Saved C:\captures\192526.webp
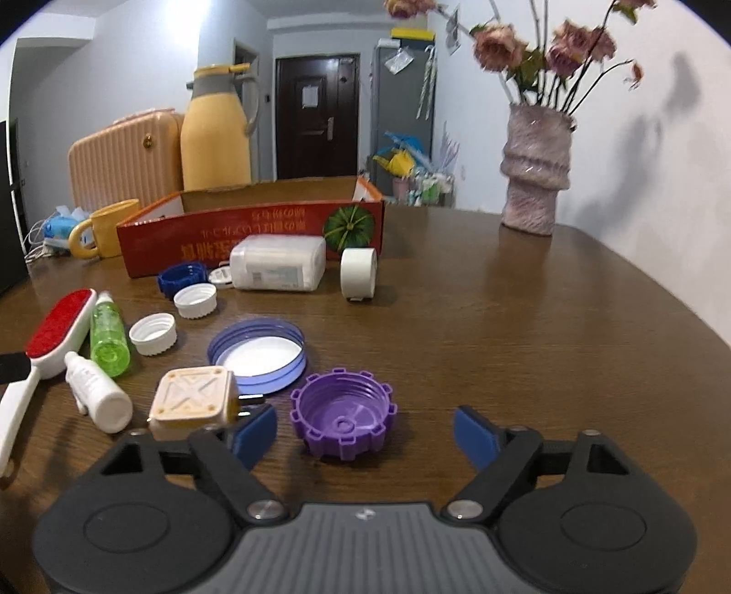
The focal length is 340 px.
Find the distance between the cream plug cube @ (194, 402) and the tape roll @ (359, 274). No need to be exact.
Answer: Approx. 18 centimetres
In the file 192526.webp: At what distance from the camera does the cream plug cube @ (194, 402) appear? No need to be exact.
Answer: Approx. 15 centimetres
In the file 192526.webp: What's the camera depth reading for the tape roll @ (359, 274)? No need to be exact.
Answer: Approx. 28 centimetres
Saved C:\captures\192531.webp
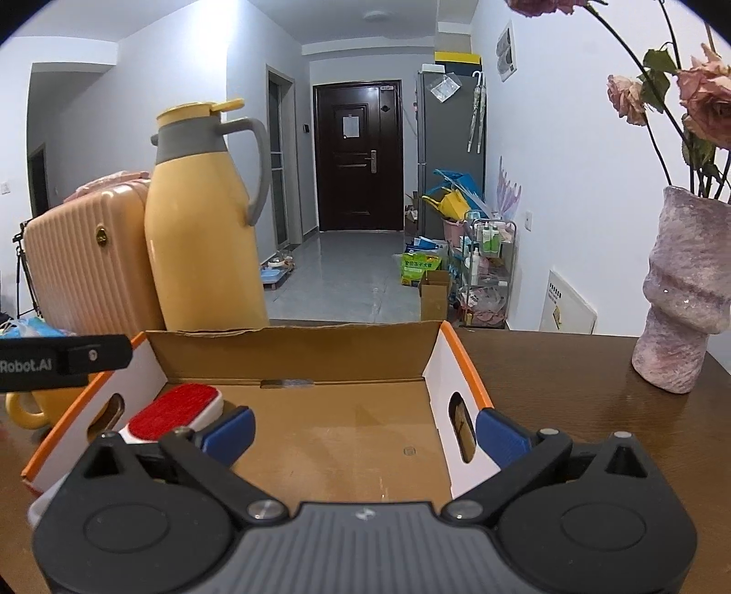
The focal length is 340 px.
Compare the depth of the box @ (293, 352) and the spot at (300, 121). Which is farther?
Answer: The spot at (300, 121)
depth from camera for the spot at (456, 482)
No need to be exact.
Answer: Approx. 23 centimetres
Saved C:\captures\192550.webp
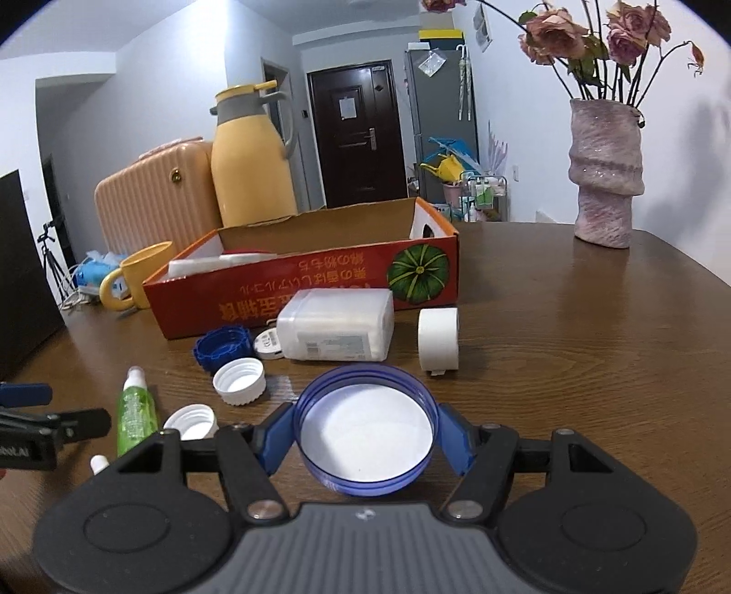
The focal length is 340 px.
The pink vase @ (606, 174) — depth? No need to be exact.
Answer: Approx. 38 centimetres
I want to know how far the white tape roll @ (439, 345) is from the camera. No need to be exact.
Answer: Approx. 22 centimetres
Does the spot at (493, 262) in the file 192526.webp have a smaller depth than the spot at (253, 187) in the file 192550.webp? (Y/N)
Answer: Y
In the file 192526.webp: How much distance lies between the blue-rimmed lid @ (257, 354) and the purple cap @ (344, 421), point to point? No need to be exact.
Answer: Approx. 9 centimetres
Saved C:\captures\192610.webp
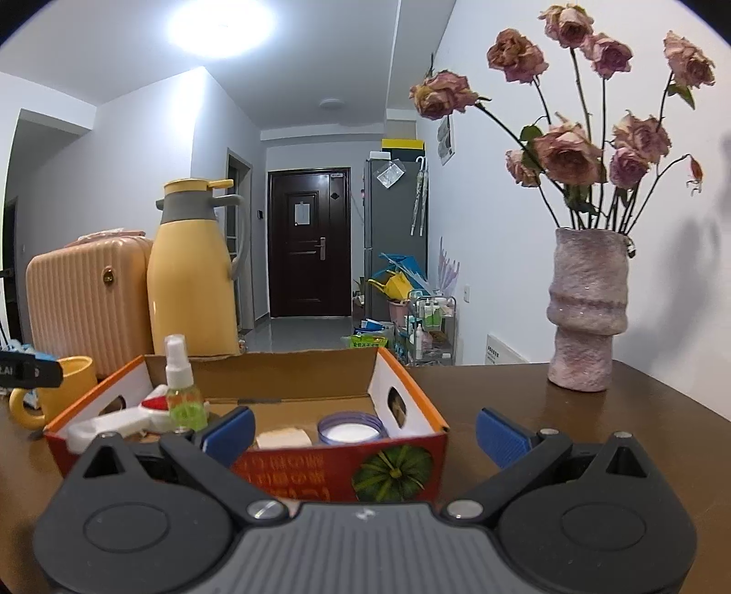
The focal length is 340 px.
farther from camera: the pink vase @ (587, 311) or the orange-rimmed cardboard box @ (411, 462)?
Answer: The pink vase
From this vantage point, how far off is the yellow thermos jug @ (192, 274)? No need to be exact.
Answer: Approx. 43 centimetres
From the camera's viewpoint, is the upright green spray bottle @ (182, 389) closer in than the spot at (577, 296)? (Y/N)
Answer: Y
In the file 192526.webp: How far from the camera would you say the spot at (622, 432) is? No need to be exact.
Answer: Approx. 17 centimetres
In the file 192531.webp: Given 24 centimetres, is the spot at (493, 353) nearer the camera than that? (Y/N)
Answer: N
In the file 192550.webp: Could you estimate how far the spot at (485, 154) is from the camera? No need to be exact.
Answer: Approx. 229 centimetres
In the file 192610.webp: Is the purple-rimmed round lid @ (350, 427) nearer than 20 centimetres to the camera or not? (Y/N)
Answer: N
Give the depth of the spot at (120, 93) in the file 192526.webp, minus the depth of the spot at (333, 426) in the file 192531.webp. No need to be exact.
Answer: 160 centimetres
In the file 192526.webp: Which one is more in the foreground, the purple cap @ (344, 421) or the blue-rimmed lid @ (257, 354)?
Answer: The purple cap
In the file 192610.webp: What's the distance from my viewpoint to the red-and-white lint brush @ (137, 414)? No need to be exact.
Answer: Approx. 24 centimetres
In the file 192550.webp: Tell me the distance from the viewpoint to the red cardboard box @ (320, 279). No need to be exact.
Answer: Approx. 31 centimetres
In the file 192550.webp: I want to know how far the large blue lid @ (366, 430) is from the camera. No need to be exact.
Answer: Approx. 14 centimetres
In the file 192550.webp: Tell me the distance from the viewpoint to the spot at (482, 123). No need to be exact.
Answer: Approx. 222 centimetres
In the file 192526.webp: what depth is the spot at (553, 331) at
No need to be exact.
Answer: Approx. 27 centimetres
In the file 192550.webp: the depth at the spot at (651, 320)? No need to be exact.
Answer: Approx. 26 centimetres
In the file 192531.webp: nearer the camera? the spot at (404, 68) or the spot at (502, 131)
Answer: The spot at (502, 131)
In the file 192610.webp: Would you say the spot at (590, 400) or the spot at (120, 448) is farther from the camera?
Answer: The spot at (590, 400)
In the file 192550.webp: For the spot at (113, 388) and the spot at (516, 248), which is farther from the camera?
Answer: The spot at (516, 248)
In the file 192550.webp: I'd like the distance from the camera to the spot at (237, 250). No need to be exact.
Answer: Approx. 52 centimetres
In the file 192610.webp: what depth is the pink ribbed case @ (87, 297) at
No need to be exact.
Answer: Approx. 41 centimetres
